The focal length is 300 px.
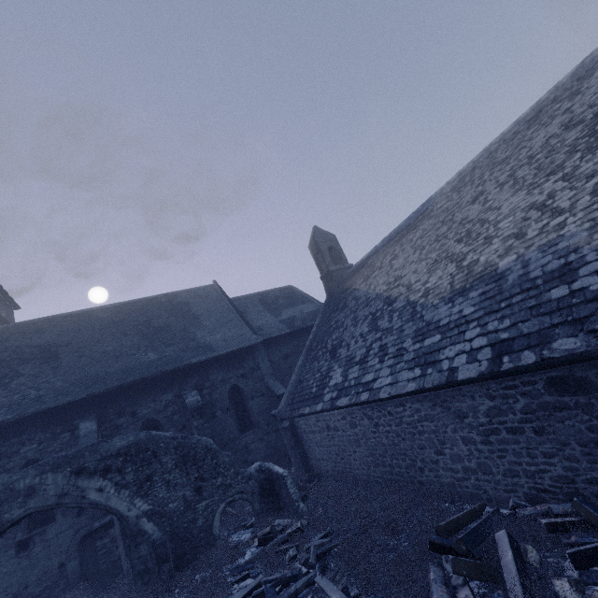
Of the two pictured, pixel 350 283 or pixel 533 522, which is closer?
pixel 533 522

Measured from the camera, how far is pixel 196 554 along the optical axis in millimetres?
9430

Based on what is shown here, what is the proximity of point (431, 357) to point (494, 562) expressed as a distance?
3.84 meters

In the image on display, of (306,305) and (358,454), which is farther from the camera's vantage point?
(306,305)

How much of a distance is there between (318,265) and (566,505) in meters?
16.0

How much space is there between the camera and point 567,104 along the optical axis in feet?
26.9

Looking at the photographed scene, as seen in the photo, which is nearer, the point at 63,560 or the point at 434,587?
the point at 434,587

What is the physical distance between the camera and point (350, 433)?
10422mm

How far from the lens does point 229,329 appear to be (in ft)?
60.9

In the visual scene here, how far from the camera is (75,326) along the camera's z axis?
57.2ft

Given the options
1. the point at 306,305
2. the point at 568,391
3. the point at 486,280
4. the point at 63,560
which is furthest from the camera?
the point at 306,305

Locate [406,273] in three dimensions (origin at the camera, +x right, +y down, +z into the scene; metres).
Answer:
(3.98, -0.95, 11.03)

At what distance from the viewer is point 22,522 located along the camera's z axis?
11.4 m

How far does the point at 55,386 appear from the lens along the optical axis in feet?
45.2

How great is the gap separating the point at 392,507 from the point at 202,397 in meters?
10.9

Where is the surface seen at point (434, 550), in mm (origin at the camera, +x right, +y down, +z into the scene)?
(2404, 4484, 5324)

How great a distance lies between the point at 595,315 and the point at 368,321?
7480 millimetres

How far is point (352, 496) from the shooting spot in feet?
30.1

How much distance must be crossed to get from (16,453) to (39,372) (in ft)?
12.2

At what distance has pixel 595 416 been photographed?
463cm

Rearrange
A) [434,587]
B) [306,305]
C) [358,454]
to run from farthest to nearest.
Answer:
[306,305]
[358,454]
[434,587]

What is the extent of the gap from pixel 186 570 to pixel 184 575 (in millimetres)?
112

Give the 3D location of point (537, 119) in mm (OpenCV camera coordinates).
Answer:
(7267, -5475, 9102)
